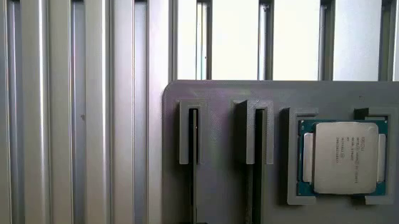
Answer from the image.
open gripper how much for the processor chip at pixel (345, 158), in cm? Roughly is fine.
My estimate is 4 cm.
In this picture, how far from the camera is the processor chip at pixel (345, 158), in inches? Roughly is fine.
The depth is 6 in.
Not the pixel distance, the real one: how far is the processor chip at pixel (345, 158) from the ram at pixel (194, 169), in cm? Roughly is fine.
Close to 9 cm.
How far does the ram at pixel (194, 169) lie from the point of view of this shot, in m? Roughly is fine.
Estimated at 0.15 m.
